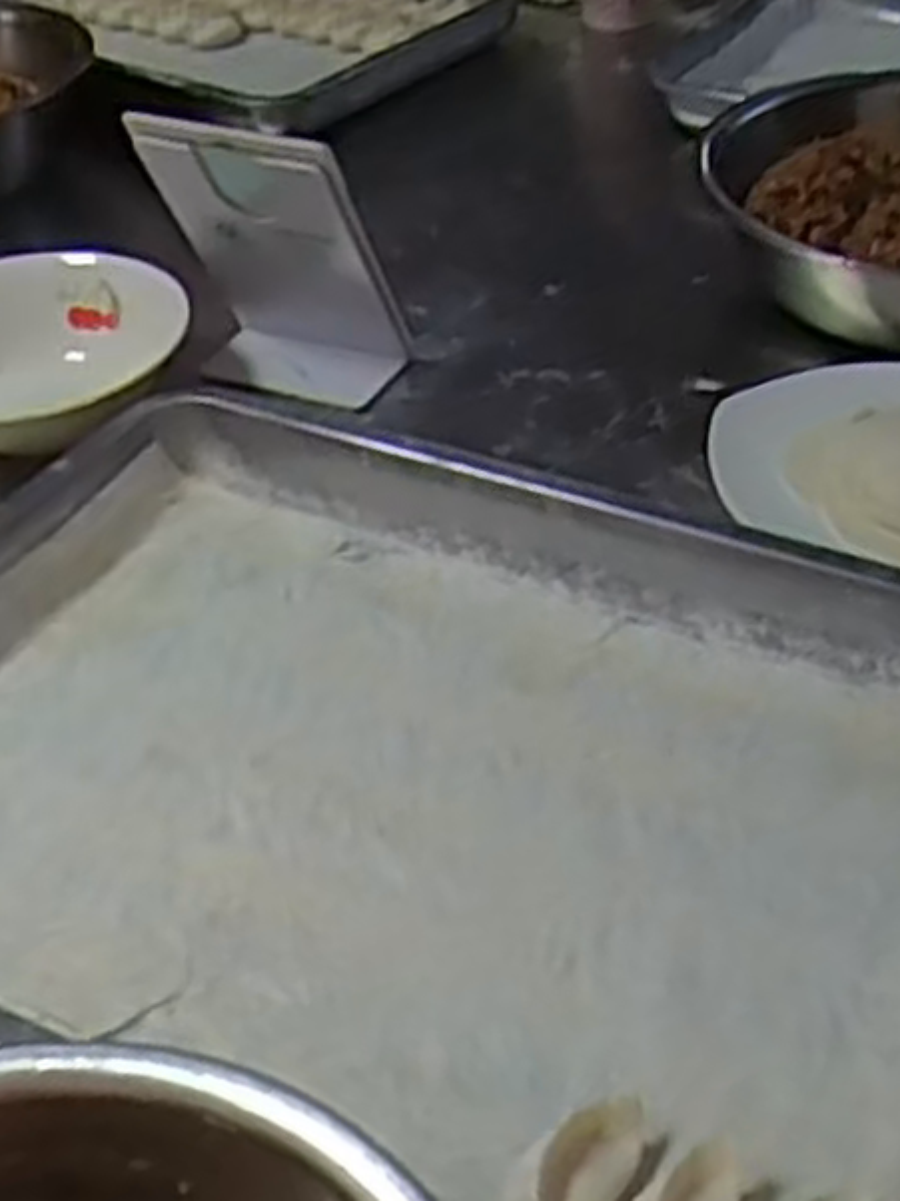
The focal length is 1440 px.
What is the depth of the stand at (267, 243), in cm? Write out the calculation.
Endpoints: (125, 113), (364, 406)
Physical size: about 20.8 cm
Size in pixels = sqrt((364 - 125)^2 + (406 - 113)^2) = 378 px
Distance = focal length * physical size / size in pixels = 1440 * 20.8 / 378 = 79.2 cm
